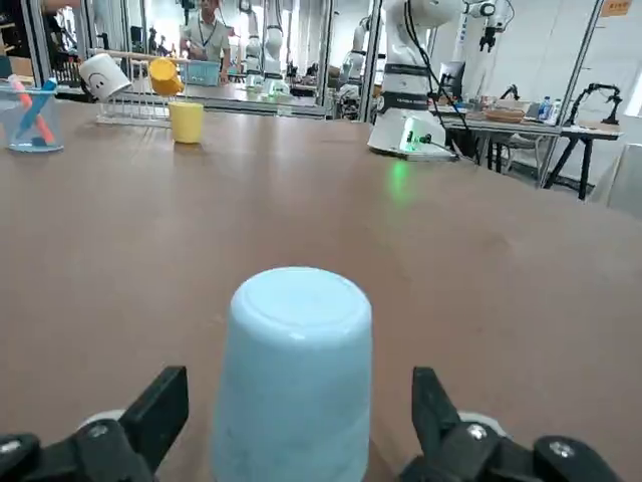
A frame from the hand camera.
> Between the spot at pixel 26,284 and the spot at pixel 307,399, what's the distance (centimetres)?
27.0 centimetres
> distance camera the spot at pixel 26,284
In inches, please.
Its depth is about 11.6 inches.
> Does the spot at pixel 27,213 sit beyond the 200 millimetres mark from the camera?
yes
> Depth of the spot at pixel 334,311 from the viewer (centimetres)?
Approximately 14.9 centimetres.
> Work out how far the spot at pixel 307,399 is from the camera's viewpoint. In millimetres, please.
Looks like 143 millimetres.
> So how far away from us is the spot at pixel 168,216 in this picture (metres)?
About 0.456 metres.
